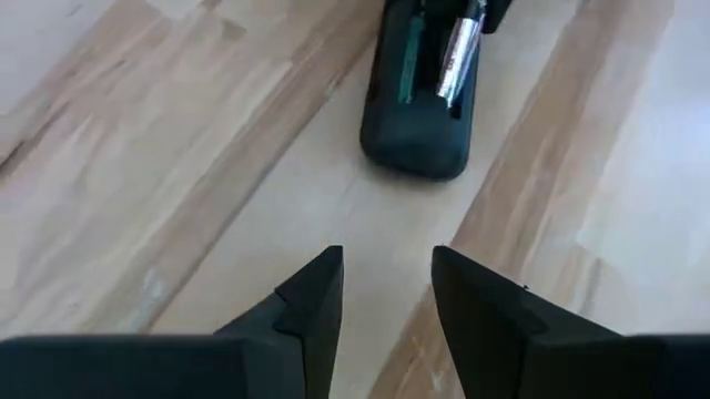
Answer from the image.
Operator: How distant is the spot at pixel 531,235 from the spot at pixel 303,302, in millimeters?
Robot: About 109 millimeters.
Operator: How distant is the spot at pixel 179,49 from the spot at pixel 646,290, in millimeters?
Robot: About 210 millimeters.
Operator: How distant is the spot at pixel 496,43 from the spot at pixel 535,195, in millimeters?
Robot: About 72 millimeters.
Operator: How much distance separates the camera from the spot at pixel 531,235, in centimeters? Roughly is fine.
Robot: About 14 centimeters.
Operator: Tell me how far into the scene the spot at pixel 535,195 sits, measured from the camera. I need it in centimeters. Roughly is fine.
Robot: About 15 centimeters.
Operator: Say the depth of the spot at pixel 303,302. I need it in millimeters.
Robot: About 70 millimeters.
